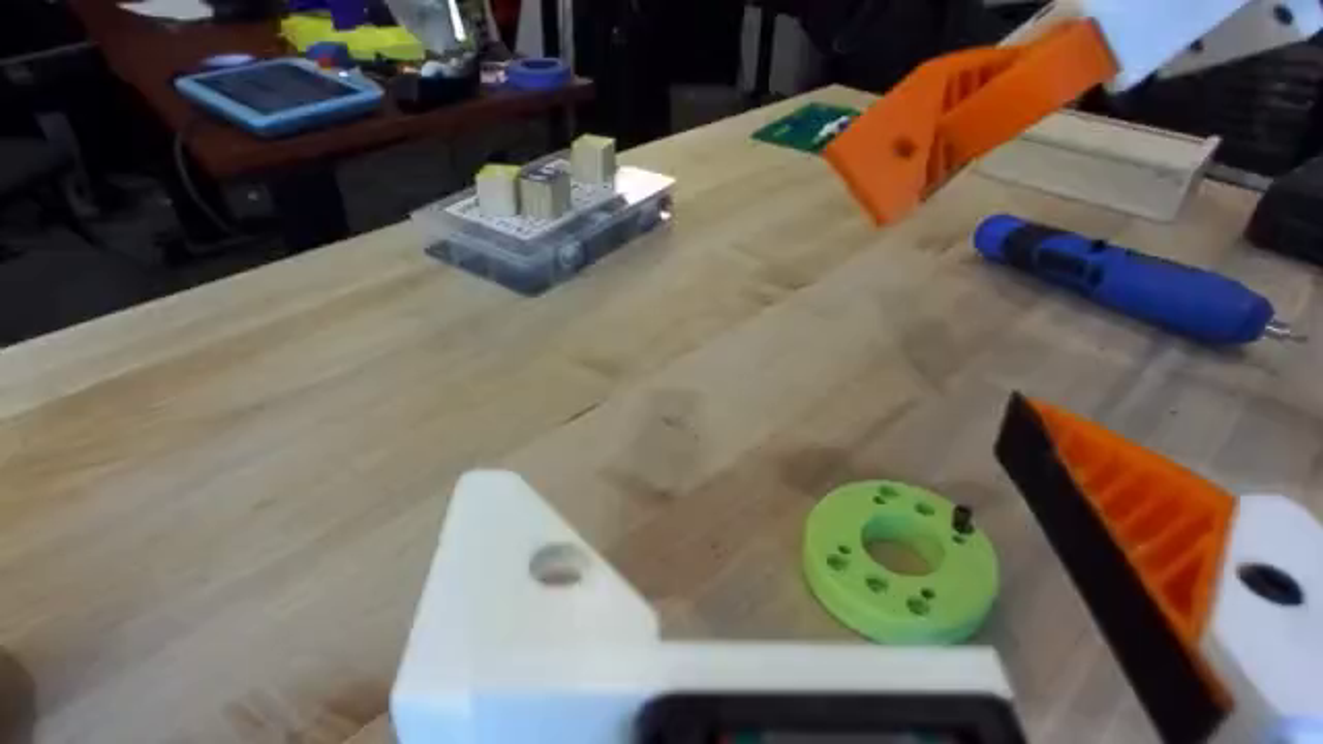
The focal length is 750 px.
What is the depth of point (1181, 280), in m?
0.52
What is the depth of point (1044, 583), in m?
0.35
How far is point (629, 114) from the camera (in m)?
2.29
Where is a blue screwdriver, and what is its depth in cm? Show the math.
Position in the image: (1127, 280)
Endpoints: (1113, 310), (1131, 249)
Apparent size = sqrt((1131 - 1113)**2 + (310 - 249)**2) = 64 px
Actual size ~ 4.6 cm
Depth = focal length * actual size / apparent size = 750 * 4.6 / 64 = 53.9 cm
